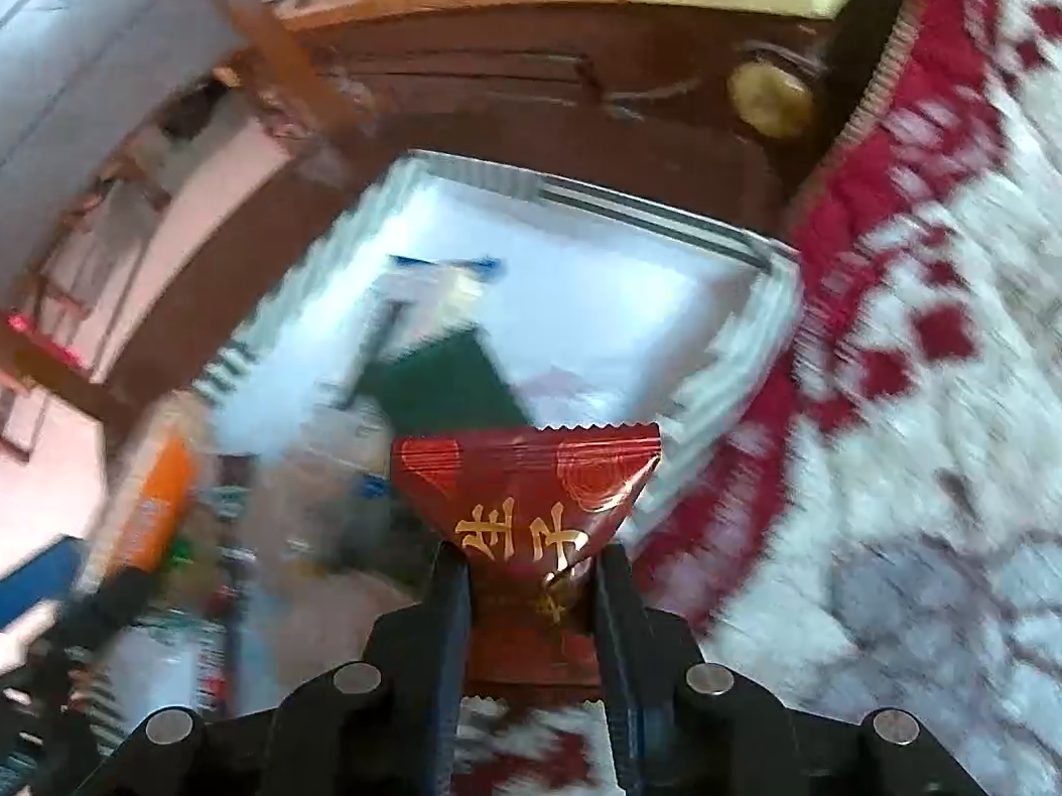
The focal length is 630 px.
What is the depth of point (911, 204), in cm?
24.1
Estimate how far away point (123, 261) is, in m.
1.671
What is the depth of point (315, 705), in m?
0.069
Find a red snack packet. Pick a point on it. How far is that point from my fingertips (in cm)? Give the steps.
Where the fingertips would meet: at (531, 592), depth ~ 12.9 cm
Red snack packet: at (532, 506), depth ~ 10.8 cm
Ahead = object depth - fingertip depth = 10.8 - 12.9 = -2.1 cm
Right of the fingertips ~ 0.0 cm
Down from the fingertips ~ -2.2 cm
Distance = sqrt(ahead**2 + right**2 + down**2) = sqrt((-2.1)**2 + 0.0**2 + (-2.2)**2) = 3.0 cm
